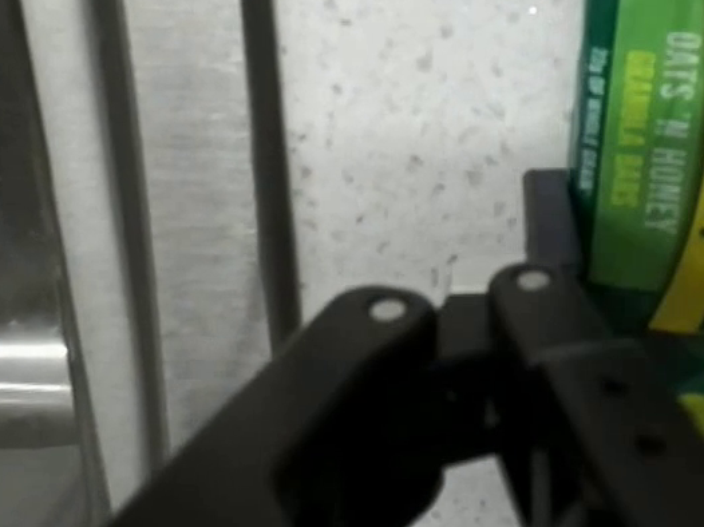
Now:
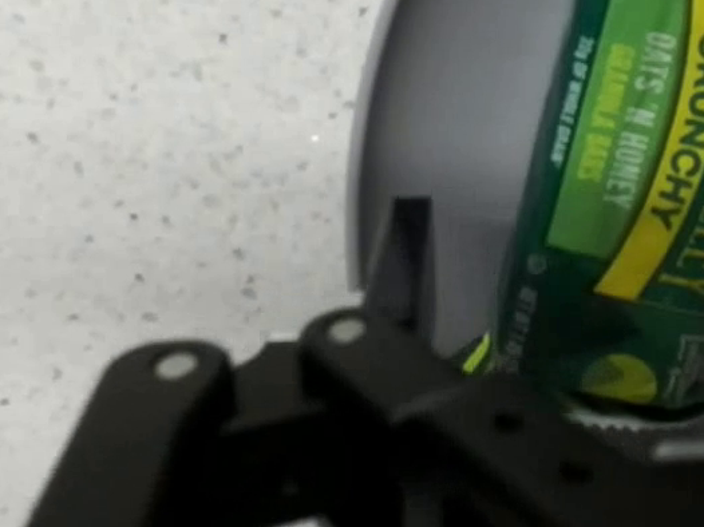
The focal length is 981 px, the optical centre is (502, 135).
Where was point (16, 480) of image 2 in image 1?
hidden
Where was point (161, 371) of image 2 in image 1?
on the gripper
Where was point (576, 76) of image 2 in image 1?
moved
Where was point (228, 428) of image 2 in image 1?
on the gripper
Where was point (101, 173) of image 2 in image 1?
out of view
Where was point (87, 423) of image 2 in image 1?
on the gripper
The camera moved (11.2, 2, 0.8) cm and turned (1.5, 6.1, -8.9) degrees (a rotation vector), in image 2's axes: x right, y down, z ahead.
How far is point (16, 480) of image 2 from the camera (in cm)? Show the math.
Match in image 1: hidden, so can't triangulate
Depth by eye ≈ 21.2 cm
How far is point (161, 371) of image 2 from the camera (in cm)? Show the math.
Match in image 1: it moves with the camera, so can't triangulate
Depth by eye ≈ 10.7 cm
